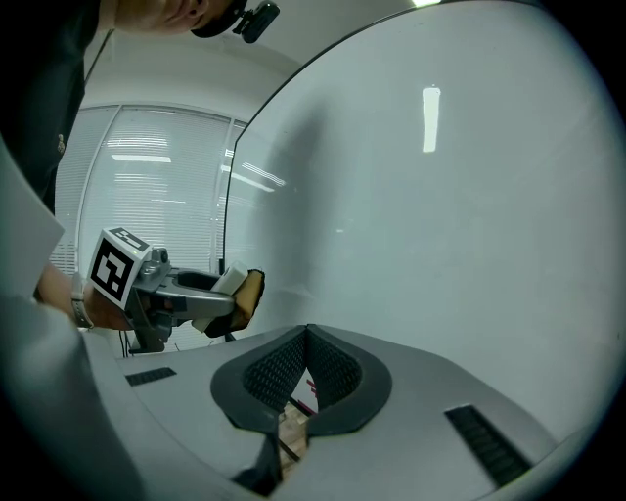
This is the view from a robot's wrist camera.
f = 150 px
Q: Can you tell me which is farther away, the spot at (443, 188) or the spot at (201, 229)?
A: the spot at (201, 229)
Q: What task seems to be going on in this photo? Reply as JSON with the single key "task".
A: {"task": "wiping a whiteboard"}
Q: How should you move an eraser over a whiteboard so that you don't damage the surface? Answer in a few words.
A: Flat, with light, even pressure
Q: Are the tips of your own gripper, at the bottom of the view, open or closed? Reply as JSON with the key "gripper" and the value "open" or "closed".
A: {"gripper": "closed"}
Q: Work out how far the spot at (241, 347) is from the board at (440, 197).
A: 200 mm
Q: Quick one: the spot at (241, 347) or the board at (440, 197), which is farther out from the camera?
A: the board at (440, 197)
Q: Work out how far the spot at (443, 188) is from the spot at (445, 299).
A: 110 mm
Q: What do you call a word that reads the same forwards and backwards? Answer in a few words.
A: A palindrome
